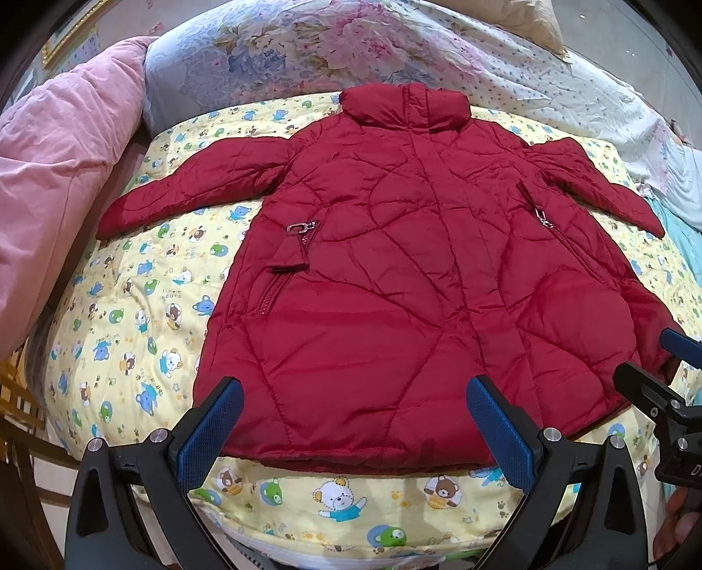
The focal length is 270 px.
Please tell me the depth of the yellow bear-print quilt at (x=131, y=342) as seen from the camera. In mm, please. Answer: Approx. 268 millimetres.
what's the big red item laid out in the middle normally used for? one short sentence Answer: It's worn over other clothes to keep warm.
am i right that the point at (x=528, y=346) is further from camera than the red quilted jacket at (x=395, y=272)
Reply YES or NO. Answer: NO.
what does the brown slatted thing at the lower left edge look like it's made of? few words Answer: Wood, by the look of it
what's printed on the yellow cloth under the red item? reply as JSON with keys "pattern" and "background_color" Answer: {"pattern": "cartoon animals, including bears", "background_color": "pale yellow"}
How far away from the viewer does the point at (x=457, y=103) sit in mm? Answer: Approx. 470 millimetres.
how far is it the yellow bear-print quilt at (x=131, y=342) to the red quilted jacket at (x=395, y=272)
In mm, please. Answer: Approx. 351 millimetres.
